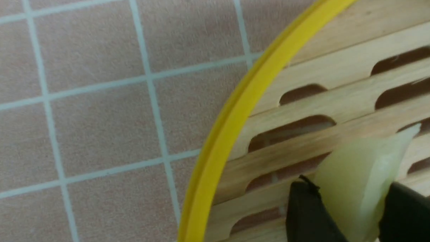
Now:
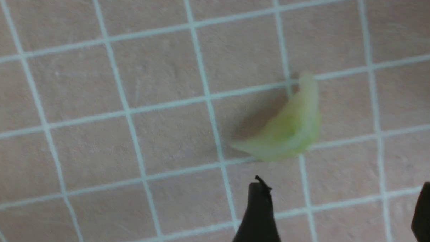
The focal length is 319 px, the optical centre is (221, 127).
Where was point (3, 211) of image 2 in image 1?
out of view
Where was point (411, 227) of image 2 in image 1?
on the gripper
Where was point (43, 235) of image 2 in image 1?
out of view
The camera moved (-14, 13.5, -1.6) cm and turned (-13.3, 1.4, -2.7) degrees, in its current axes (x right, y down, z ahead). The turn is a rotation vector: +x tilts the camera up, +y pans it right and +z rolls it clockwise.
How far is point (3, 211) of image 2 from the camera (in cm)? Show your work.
In image 1: out of view, so can't triangulate
Estimated depth ≈ 20.3 cm
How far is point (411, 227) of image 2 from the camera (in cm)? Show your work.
In image 1: it moves with the camera, so can't triangulate
Estimated depth ≈ 11.7 cm
